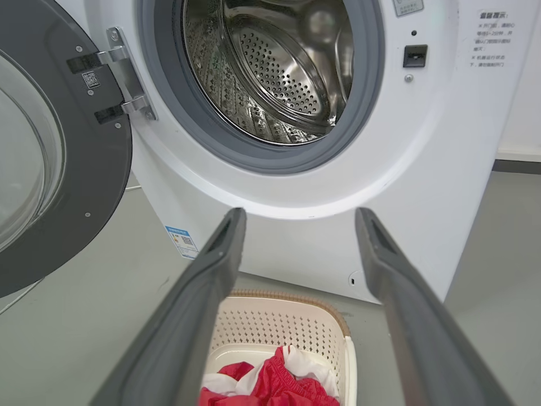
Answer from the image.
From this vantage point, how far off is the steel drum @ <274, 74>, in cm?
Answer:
74.5cm
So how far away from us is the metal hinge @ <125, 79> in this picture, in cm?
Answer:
45.4cm
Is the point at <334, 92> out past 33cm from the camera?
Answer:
Yes
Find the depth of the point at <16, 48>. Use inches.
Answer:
13.6in
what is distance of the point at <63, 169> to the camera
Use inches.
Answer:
16.6in
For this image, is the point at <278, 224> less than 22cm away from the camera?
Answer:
No
